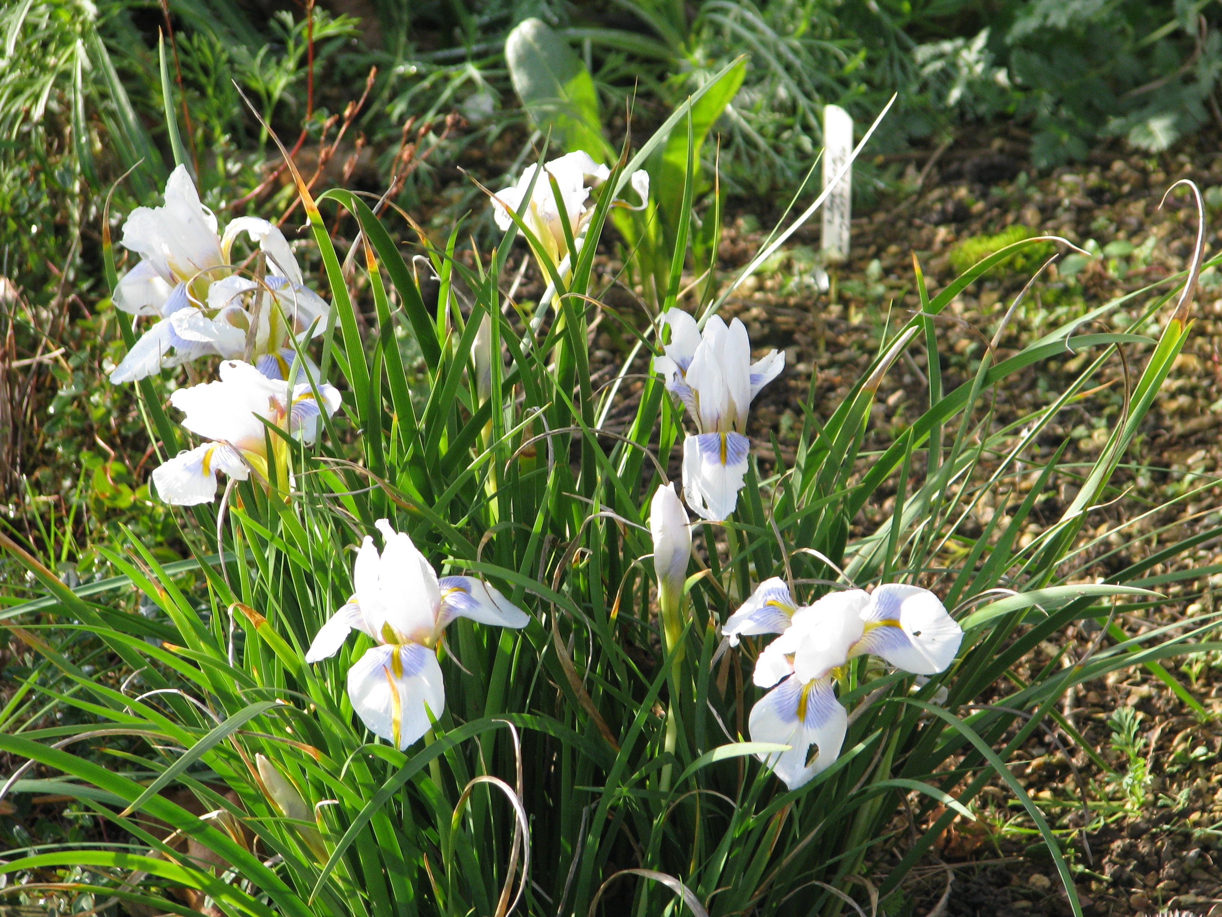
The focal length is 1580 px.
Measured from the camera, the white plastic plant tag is 98.5 centimeters away.
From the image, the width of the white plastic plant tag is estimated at 1.7 centimeters.
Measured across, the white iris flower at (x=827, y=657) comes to 6.9 centimeters.
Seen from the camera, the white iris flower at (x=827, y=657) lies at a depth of 48.1 centimeters.
